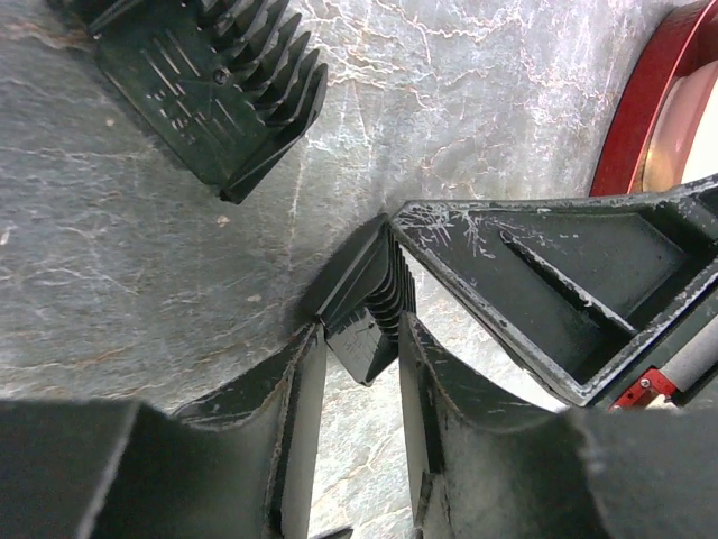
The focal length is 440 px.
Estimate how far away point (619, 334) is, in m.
0.121
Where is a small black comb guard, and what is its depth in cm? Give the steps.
Location: (362, 291)
Endpoints: (328, 343), (405, 262)
Span in pixels = √((405 - 328)² + (343 - 262)²) = 112 px
Real span ≈ 4.0 cm
Distance = focal length × real span / span in pixels = 440 × 4.0 / 112 = 15.7 cm
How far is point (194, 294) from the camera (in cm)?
11.4
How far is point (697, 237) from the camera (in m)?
0.123
